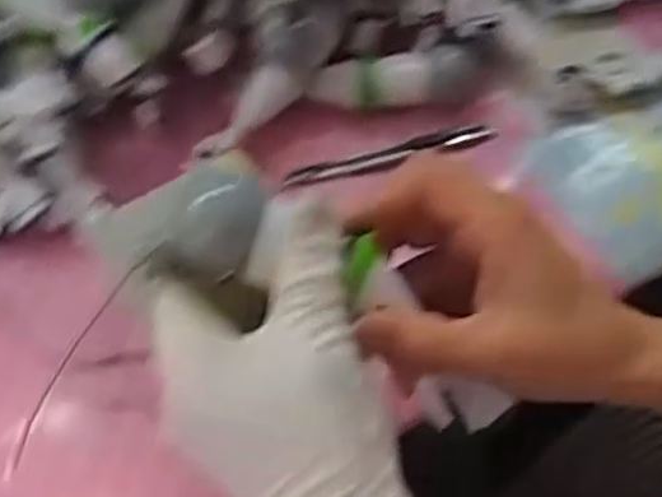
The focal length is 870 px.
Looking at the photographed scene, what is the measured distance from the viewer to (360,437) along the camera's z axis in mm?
278

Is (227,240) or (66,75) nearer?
(227,240)

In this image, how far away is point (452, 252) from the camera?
347 millimetres

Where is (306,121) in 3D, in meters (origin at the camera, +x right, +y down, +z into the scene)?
(-0.015, -0.076, 0.525)

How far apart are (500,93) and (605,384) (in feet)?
0.849

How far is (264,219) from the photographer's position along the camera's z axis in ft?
1.020

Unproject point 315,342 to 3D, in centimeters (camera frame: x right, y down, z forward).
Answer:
(-0.5, 3.1, 28.6)

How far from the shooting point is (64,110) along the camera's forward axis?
48.1 cm

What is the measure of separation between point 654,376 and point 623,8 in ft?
1.073

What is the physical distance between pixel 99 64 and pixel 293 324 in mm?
249

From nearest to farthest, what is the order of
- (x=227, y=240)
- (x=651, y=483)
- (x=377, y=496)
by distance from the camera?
(x=377, y=496)
(x=227, y=240)
(x=651, y=483)

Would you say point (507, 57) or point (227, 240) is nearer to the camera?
point (227, 240)

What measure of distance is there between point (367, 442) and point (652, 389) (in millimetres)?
128

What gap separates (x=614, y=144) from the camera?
532 mm

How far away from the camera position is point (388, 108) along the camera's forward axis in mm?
534

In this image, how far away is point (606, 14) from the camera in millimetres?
578

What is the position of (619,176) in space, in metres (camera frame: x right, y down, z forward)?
(0.176, -0.044, 0.530)

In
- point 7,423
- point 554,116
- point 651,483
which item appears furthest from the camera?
point 651,483

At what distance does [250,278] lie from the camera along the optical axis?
315mm

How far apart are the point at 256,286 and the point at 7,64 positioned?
0.938 ft

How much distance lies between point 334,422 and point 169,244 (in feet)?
0.290

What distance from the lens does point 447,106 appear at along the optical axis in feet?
1.780

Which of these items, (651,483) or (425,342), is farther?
(651,483)
